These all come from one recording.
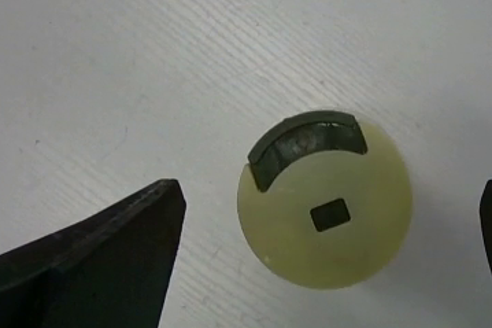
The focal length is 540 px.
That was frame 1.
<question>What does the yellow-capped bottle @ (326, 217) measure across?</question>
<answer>~4.6cm</answer>
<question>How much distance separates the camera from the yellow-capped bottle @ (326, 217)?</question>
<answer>~13.9cm</answer>
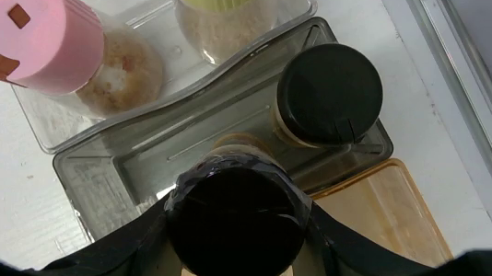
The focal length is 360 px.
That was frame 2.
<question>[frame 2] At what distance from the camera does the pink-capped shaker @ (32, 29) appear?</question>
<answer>~14.1cm</answer>
